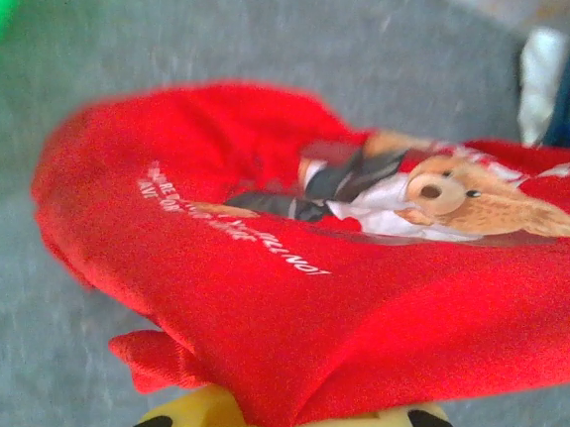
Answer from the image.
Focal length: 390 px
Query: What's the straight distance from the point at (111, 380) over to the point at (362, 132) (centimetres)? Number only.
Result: 33.0
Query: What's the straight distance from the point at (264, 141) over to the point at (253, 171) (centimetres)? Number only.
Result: 3.3
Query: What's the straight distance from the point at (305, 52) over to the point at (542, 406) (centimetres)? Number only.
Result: 51.6
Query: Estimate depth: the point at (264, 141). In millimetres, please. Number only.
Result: 353
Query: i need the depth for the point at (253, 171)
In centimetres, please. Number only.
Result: 34.1
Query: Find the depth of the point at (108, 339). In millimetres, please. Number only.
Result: 292
